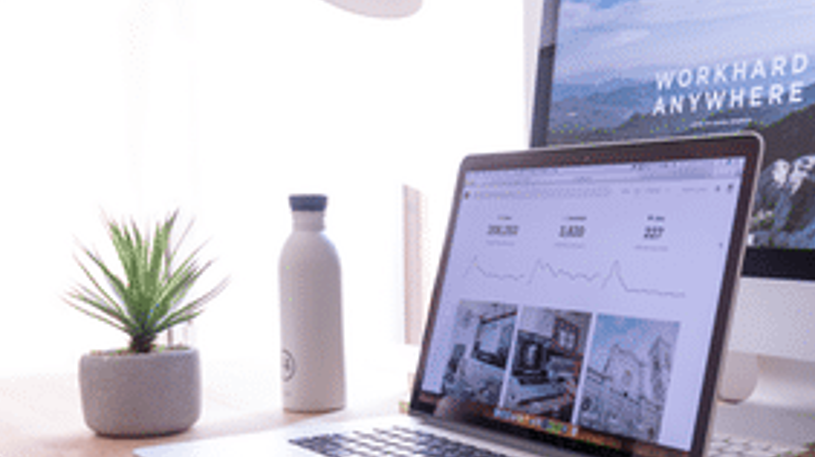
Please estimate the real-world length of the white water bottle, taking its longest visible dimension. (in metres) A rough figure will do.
0.19

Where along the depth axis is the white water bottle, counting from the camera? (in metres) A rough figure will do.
1.15

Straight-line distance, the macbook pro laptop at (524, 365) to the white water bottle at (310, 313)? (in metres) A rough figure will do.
0.26

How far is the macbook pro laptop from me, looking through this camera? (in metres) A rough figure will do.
0.98

